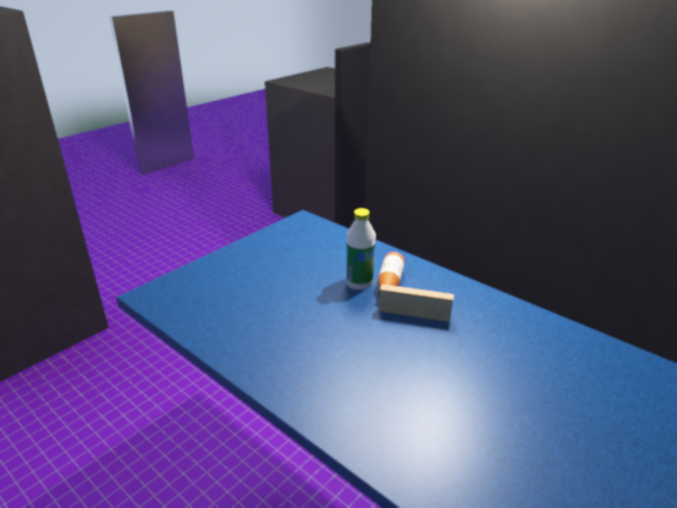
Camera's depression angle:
31 degrees
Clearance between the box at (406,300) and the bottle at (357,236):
7 centimeters
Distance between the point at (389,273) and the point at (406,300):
9 centimeters
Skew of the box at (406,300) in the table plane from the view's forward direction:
76 degrees
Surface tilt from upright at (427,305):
0 degrees
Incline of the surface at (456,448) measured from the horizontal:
0 degrees
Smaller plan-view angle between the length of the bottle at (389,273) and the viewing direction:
13 degrees
